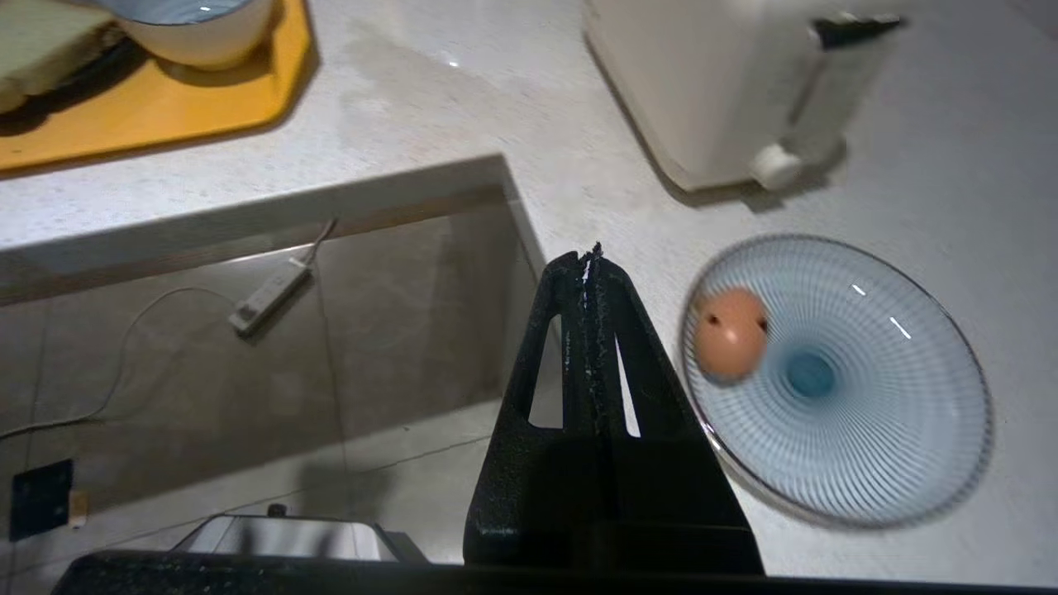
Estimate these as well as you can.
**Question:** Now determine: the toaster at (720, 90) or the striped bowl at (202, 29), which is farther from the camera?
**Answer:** the striped bowl

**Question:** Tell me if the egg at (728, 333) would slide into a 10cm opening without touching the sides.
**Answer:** yes

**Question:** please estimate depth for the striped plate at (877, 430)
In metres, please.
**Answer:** about 0.315m

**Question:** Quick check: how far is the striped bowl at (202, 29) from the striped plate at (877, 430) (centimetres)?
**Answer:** about 52.5cm

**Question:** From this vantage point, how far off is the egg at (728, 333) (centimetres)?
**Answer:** about 30.4cm

